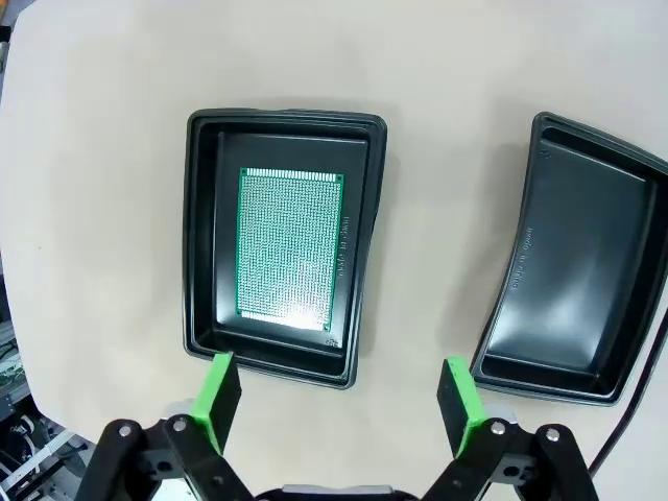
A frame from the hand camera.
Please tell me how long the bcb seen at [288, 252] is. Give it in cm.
The longest side of the bcb seen at [288, 252] is approximately 11.9 cm.

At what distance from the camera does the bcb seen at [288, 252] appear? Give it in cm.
The depth of the bcb seen at [288, 252] is 27.9 cm.

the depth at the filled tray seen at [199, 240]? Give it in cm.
The filled tray seen at [199, 240] sits 27.1 cm from the camera.

